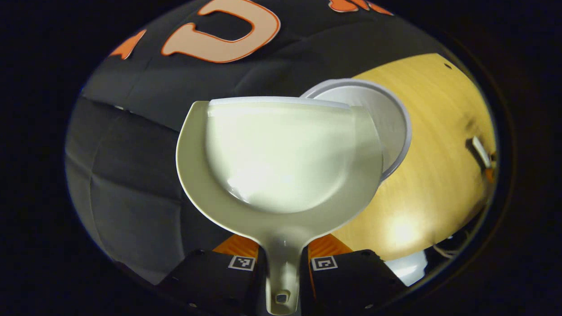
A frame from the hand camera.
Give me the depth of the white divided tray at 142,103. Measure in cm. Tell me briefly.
I can't spot any white divided tray.

Locate the dustpan and estimate the distance from the camera (cm).
280,162, 14.9 cm

I want to know how far the point at 220,188 is from the camera. Measure in cm. Tell me briefly.
14.0 cm from the camera.

